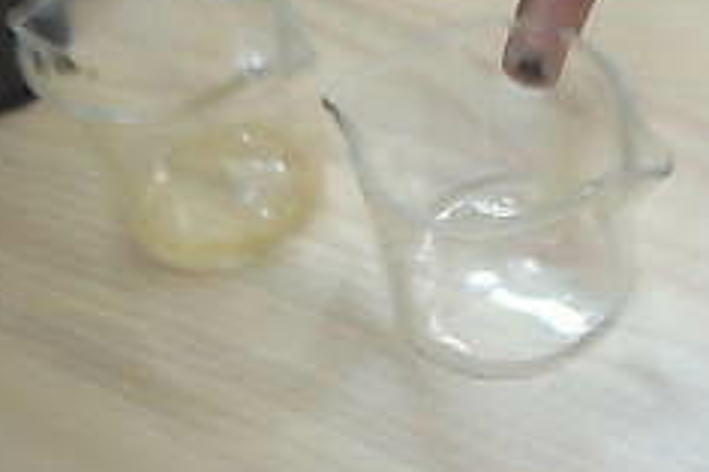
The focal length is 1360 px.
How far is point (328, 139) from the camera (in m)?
0.36
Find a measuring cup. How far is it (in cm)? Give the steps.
Location: (497, 181)
Edge pixels: (378, 235), (658, 144)
Size in the image = √((658 − 378)² + (235 − 144)²) = 294 px
Physical size ≈ 7.5 cm
Depth = focal length × physical size ÷ size in the image = 1360 × 7.5 ÷ 294 = 34.7 cm
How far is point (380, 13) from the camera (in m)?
0.39
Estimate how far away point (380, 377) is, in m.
0.32
